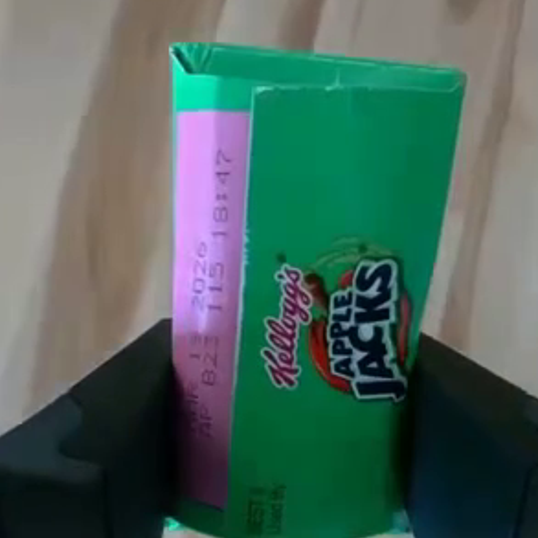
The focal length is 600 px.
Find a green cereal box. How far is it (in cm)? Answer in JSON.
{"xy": [314, 133], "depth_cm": 7.5}
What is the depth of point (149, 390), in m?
0.075
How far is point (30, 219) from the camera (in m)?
0.245
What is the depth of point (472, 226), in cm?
27.6
